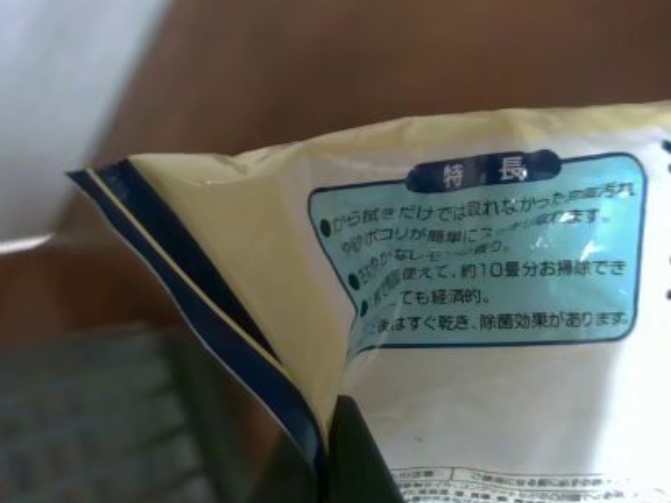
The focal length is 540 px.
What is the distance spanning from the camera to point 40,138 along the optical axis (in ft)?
1.92

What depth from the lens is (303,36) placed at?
33.1cm

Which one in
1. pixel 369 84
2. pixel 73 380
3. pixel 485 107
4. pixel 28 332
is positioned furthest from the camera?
pixel 28 332

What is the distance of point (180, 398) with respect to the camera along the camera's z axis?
1.499ft

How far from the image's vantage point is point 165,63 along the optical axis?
1.526 feet

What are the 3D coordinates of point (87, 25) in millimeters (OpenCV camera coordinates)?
(-219, -200, 461)

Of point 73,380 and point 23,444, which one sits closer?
point 23,444

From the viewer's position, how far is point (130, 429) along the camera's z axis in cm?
41.8

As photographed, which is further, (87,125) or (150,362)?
(87,125)

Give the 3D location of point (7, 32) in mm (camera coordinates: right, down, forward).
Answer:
(-274, -184, 435)

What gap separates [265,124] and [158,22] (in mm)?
178

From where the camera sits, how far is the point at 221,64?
40.2 cm

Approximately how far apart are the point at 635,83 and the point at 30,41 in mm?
473

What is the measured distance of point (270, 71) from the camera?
360 mm

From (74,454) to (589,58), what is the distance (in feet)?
1.34

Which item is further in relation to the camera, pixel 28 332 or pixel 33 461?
pixel 28 332

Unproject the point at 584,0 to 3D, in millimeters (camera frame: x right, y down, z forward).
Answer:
(99, -99, 208)

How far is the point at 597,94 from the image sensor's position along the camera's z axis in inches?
8.33

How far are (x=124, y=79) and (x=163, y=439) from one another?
35.1cm

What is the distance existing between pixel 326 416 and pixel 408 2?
242 mm

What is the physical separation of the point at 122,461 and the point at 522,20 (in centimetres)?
39.7

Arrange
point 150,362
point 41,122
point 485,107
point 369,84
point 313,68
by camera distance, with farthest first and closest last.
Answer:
1. point 41,122
2. point 150,362
3. point 313,68
4. point 369,84
5. point 485,107

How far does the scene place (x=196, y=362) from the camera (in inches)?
19.10
